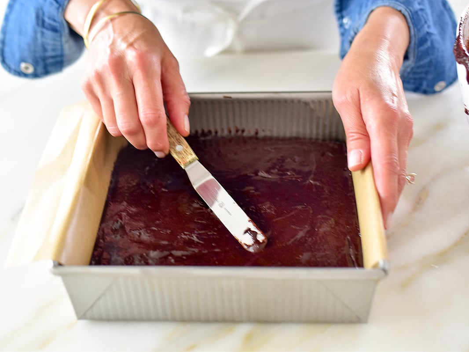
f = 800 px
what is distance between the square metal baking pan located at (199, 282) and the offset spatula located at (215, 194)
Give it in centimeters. Roughly 10.6 centimeters
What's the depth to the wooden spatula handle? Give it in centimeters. Roughly 64.0 centimeters
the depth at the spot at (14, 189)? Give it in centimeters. Roughly 67.3 centimeters
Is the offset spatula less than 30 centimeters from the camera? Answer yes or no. No
